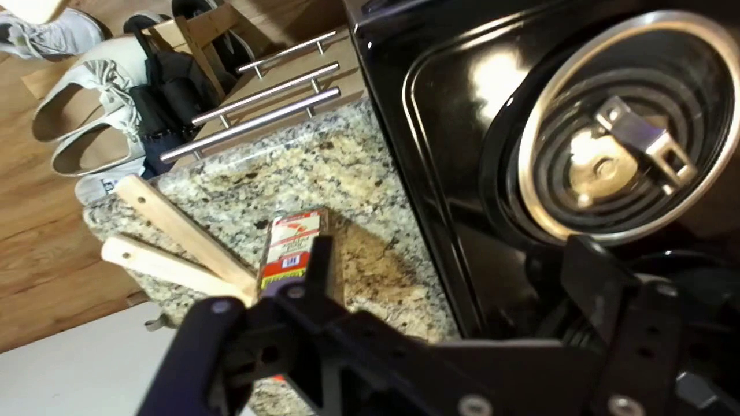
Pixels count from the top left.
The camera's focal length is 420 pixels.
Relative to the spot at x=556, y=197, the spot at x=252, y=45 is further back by 74.6 cm.
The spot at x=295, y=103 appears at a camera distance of 41.8 cm.
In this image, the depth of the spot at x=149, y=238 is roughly 39.0 cm.
